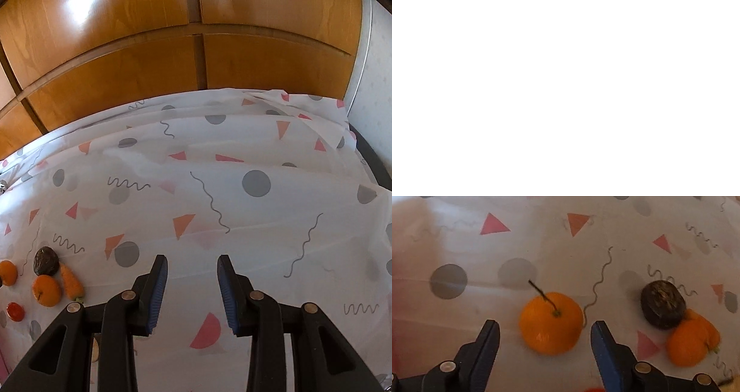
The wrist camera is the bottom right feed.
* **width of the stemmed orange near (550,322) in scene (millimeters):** 40
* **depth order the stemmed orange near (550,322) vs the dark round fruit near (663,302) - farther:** dark round fruit
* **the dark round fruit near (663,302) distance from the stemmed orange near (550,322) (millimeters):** 98
